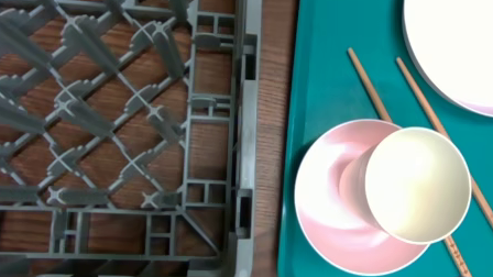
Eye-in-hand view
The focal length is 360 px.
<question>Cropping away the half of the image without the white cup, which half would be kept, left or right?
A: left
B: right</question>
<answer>B</answer>
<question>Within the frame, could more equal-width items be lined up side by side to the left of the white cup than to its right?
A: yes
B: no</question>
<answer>A</answer>
